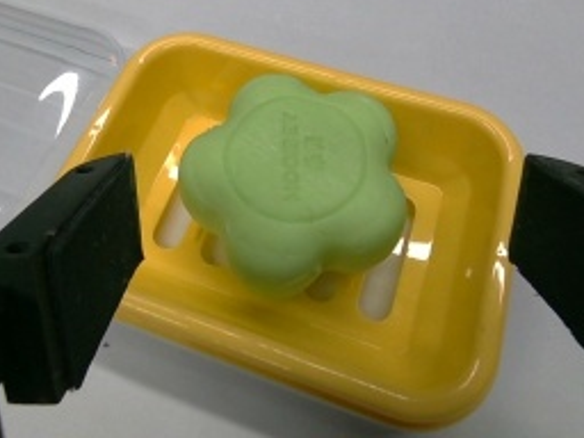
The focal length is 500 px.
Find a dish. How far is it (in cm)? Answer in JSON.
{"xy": [466, 153], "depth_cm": 15.7}
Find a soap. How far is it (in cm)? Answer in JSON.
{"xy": [293, 185], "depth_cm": 12.9}
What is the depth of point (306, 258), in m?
0.13
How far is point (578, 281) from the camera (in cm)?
8.0
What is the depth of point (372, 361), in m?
0.14
